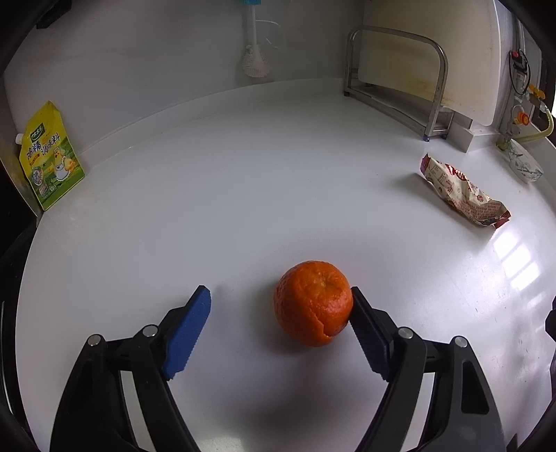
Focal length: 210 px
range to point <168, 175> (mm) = 211
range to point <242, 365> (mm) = 100
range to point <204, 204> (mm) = 176
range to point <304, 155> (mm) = 215
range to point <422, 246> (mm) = 140
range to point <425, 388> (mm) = 78
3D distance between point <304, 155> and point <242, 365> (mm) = 199
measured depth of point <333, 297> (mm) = 92
